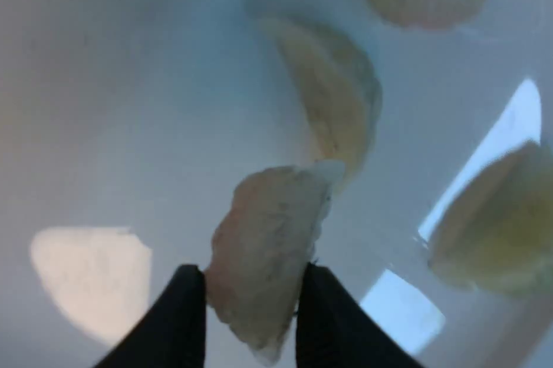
Input: Tell me how far into the scene the pale dumpling at (266, 235) sits, measured from the camera.
Output: Approximately 0.105 metres
Input: How long is the pale dumpling at (266, 235) from one end to the other?
Output: Approximately 0.037 metres
Input: Any idea how wide the pale dumpling at (266, 235) is?
Output: Approximately 0.020 metres
